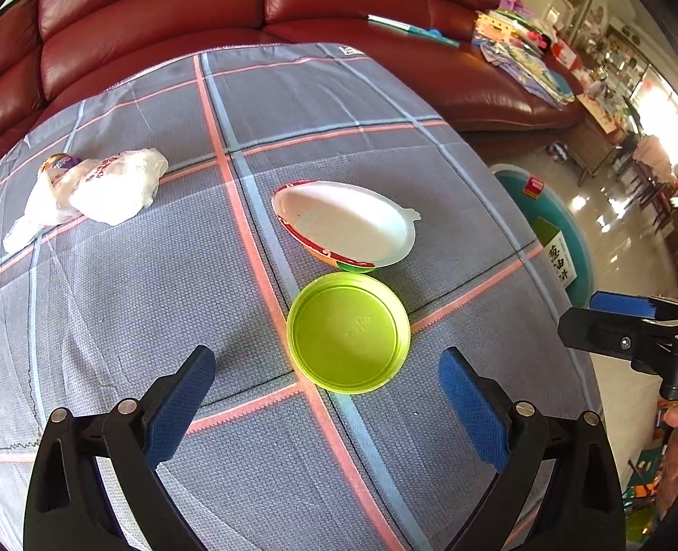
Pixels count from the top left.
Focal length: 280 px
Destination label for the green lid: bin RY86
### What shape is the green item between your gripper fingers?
Round, like a disc

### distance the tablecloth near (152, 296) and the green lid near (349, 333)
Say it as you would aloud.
Ten centimetres.

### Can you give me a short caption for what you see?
A gripper reaches toward a green lid and an empty white container on a checked cloth near a red sofa.

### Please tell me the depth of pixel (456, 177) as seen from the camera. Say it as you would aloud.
Twenty centimetres.

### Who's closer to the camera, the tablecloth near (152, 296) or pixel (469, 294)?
The tablecloth near (152, 296).

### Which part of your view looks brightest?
The upper right looks brightest, where strong light comes in and reflects off the floor.

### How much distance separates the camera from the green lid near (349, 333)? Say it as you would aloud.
Thirteen centimetres.

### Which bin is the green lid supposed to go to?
Bin RY86

